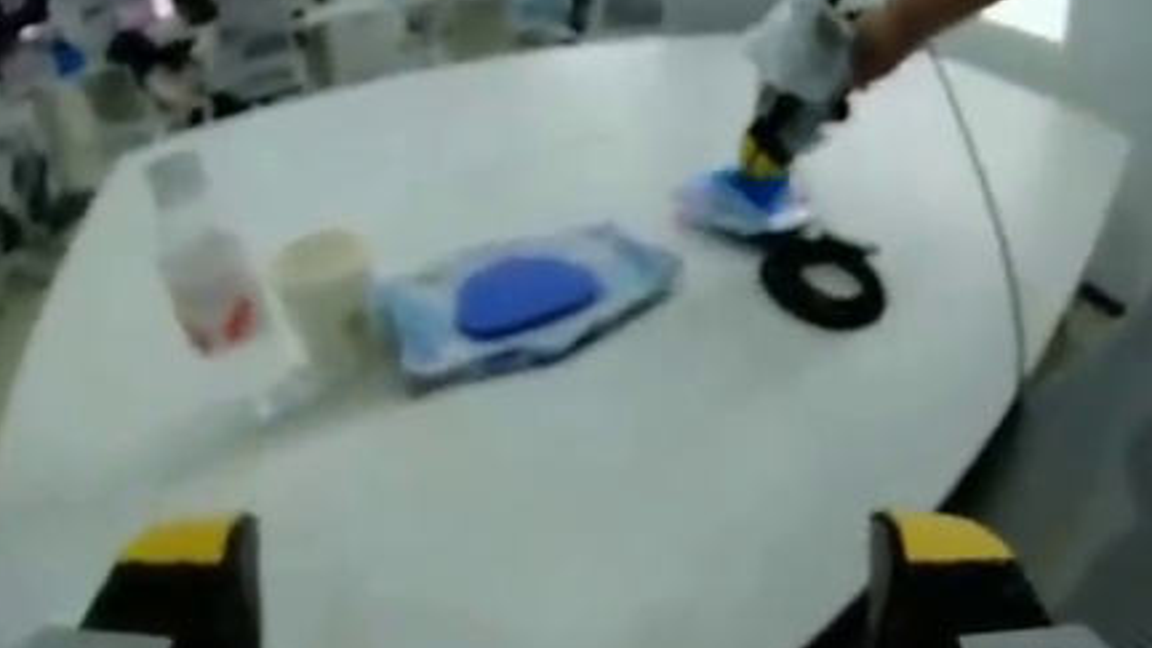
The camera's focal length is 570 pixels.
At what distance from the camera does the blue tissue pack located at <636, 273> appear?
Options: 433 millimetres | 214 millimetres

433 millimetres

Guess how far the cup is from the lens.
Options: 1135 millimetres | 318 millimetres | 2143 millimetres | 601 millimetres

318 millimetres

What length does the blue lid located at <524, 292> have?
Options: 108 millimetres | 56 millimetres | 208 millimetres | 29 millimetres

108 millimetres

The blue tissue pack located at <636, 273> — real length?
Options: 322 millimetres | 219 millimetres | 474 millimetres

219 millimetres

